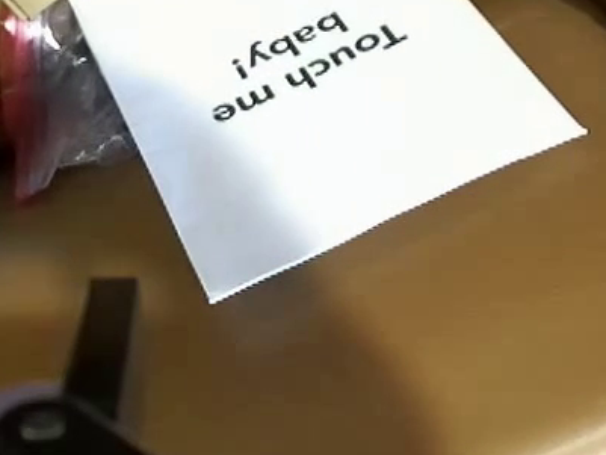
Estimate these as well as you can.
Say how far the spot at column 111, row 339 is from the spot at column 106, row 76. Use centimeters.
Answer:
I'd say 61.0 cm.
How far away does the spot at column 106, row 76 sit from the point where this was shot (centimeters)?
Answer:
Around 72.6 cm.
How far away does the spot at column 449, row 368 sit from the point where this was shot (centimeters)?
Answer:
The camera is 57.2 cm from the spot at column 449, row 368.
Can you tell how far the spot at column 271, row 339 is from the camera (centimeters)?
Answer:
About 60.9 cm.
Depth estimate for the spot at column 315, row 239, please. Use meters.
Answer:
0.616 m or so.
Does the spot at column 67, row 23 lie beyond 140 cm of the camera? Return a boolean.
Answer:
False
